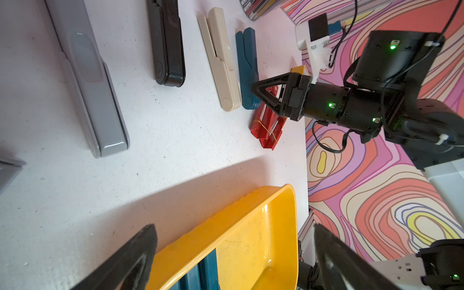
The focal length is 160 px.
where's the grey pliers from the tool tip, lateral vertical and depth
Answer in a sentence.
The fingertips need to go 0.112m to the left, 0.065m up and 0.075m forward.

